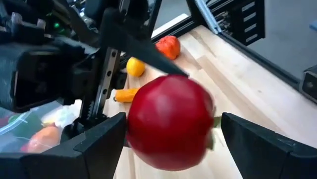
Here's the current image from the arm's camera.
how far is it the spot at pixel (85, 107) to the tomato at (170, 119)
Give it in centimetres.
10.7
Checking: how far is the tomato at (170, 119) from my camera right now? Give it in centimetres.
9.4
Estimate depth: the spot at pixel (168, 84). Give it in centimetres.
10.6
Which is the more distant of the spot at pixel (240, 70) and the spot at pixel (264, 25)?
spot at pixel (264, 25)
Roughly how far is the spot at pixel (10, 87) from the spot at pixel (264, 25) in the actual scene? Give it in centimetres.
73.6
Estimate depth: the spot at pixel (10, 87). Give it in centimetres.
10.7
Which is closer: the spot at pixel (268, 71), the spot at pixel (85, 107)?
spot at pixel (85, 107)
camera to the spot at pixel (245, 101) distance pls
Give it in centimetres.
29.6
